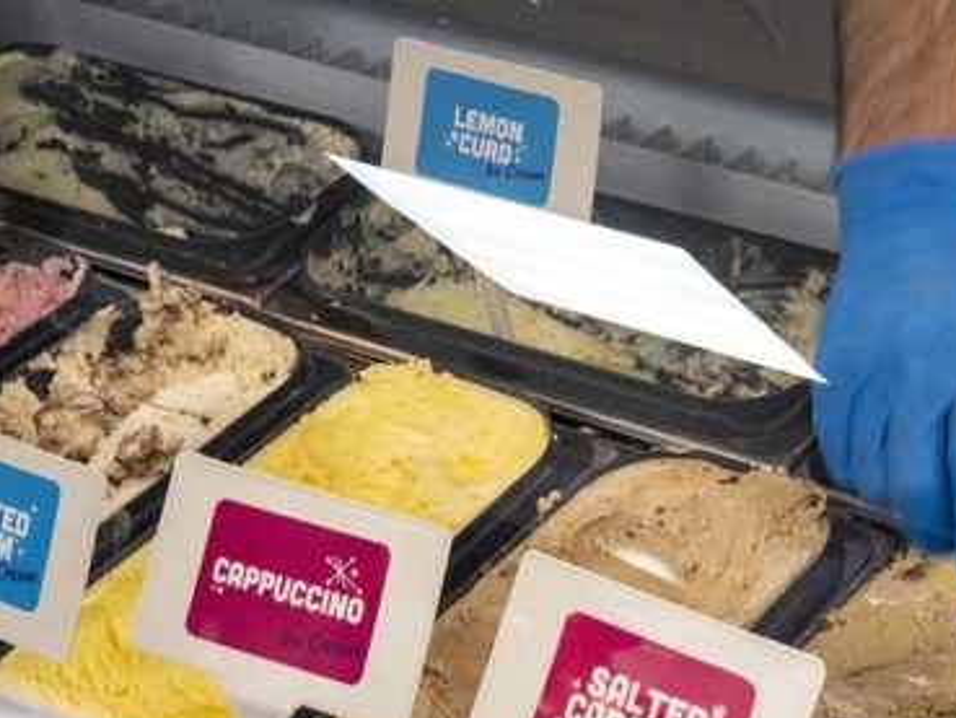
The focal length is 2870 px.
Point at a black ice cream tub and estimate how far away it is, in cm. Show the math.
Location: (568, 374)
Endpoints: (299, 276), (807, 384)
Size in pixels = sqrt((807 - 299)**2 + (384 - 276)**2) = 519 px
Actual size ~ 27.1 cm
Distance = focal length * actual size / size in pixels = 2870 * 27.1 / 519 = 149.9 cm
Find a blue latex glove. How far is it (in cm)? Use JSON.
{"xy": [941, 346], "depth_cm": 125.4}
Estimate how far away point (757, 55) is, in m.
1.567
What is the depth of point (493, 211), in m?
1.350
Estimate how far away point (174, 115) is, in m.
1.738
